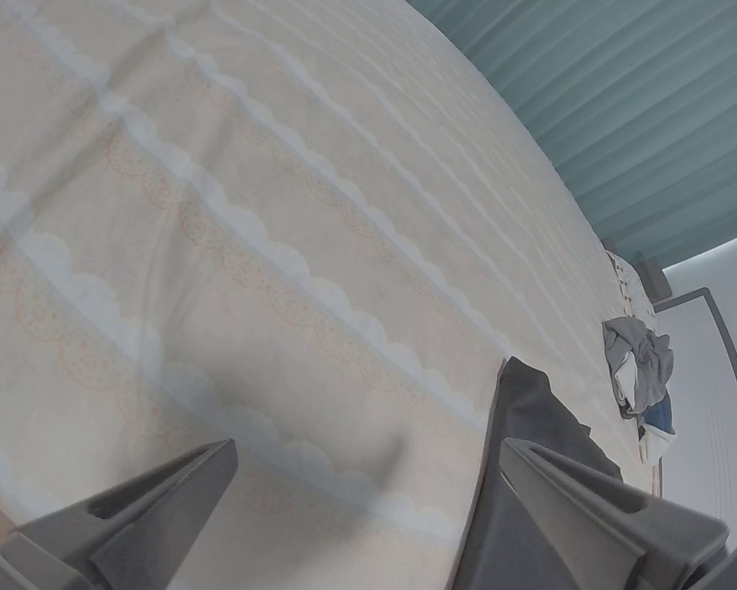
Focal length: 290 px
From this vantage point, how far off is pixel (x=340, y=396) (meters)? 0.135
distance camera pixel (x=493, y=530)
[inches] 5.5
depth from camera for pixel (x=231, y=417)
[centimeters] 10.2
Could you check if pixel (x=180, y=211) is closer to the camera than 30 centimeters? Yes
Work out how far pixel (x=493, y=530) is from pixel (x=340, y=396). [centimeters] 13.5
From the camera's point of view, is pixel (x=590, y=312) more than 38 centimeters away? Yes
